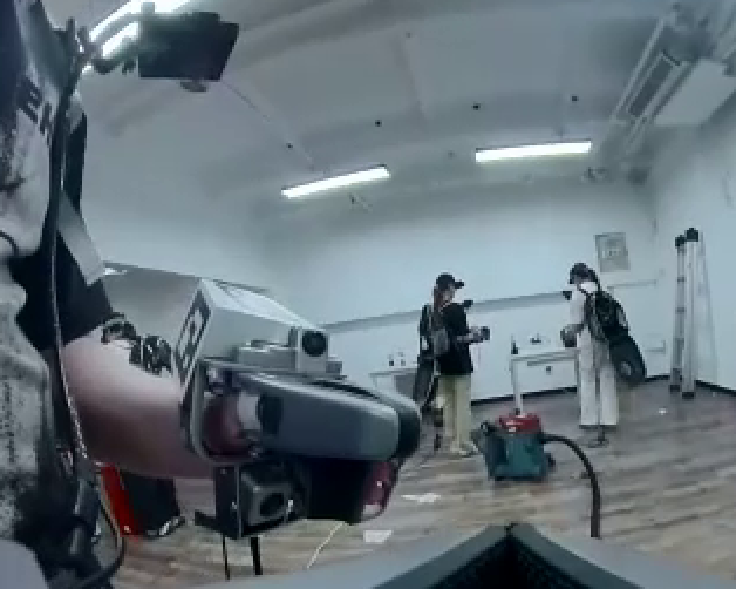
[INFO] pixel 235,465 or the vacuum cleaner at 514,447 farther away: The vacuum cleaner at 514,447.
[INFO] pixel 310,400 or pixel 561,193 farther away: Pixel 561,193.
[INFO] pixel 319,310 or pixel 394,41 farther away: Pixel 319,310.
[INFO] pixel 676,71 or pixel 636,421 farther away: Pixel 636,421.
